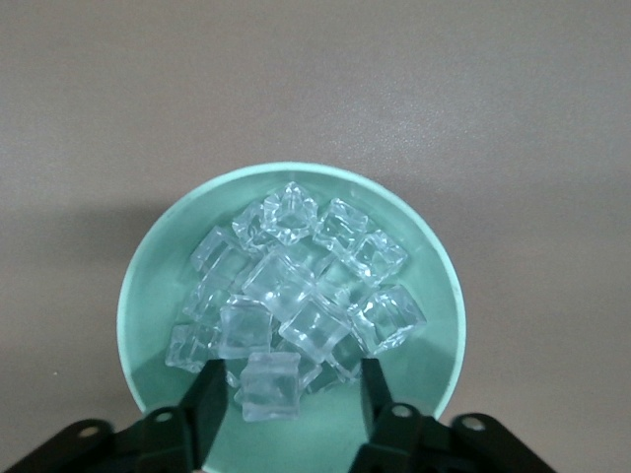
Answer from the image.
> Tell me the width of the ice at (270, 396) in the real world. I need it in centimeters. Reply in plain English.
The ice at (270, 396) measures 2.5 centimeters across.
> Camera distance of the ice at (270, 396)? I need it in centimeters. Reply in plain English.
The photo places the ice at (270, 396) at a depth of 17.3 centimeters.
> I'd like the distance from the camera to the green bowl at (318, 442). I need it in centimeters. Reply in plain English.
Relative to the camera, the green bowl at (318, 442) sits at a depth of 17.1 centimeters.
